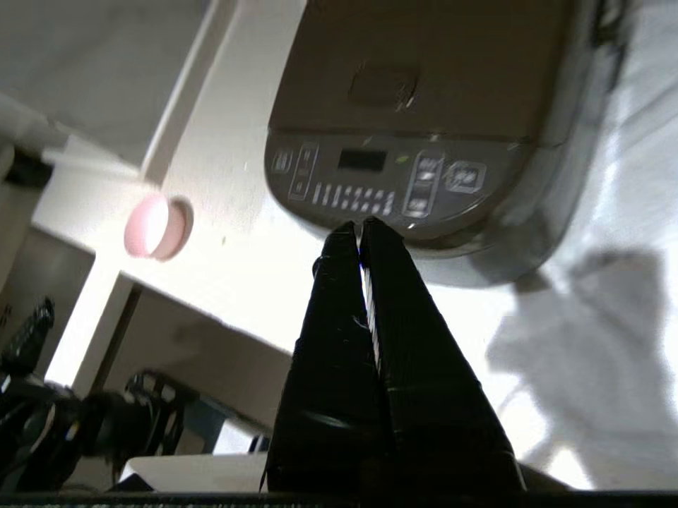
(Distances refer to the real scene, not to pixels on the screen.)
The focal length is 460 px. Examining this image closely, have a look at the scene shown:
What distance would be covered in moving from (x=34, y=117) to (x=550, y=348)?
76.8 cm

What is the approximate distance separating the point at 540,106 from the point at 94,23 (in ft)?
2.371

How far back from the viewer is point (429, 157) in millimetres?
309

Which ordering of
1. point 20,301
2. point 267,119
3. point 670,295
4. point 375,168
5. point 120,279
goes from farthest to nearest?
point 20,301 > point 120,279 > point 267,119 > point 670,295 > point 375,168

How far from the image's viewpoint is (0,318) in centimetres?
112.0

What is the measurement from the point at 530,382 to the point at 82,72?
2.527ft

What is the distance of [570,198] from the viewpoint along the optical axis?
36.4 cm

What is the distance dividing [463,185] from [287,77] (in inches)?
7.94

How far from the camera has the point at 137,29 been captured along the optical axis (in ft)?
2.501

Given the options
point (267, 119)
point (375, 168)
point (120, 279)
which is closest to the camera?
point (375, 168)

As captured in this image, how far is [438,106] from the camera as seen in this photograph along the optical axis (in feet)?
1.031

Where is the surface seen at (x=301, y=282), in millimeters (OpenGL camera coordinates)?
(-49, -37, -586)

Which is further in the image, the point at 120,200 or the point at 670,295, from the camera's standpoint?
the point at 120,200

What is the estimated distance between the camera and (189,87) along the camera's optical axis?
84.2 centimetres

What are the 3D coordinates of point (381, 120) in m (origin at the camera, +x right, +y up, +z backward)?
(0.031, 0.099, -0.337)

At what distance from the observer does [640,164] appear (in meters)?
0.409

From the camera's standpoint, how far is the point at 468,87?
305 millimetres

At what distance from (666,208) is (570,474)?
0.784 ft

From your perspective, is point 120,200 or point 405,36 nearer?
point 405,36

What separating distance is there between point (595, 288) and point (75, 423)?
579 mm

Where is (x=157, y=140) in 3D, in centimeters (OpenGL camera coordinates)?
(-33.2, 20.8, -82.2)

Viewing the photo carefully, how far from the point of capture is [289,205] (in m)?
0.375

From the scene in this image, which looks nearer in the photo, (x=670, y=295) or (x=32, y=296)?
(x=670, y=295)
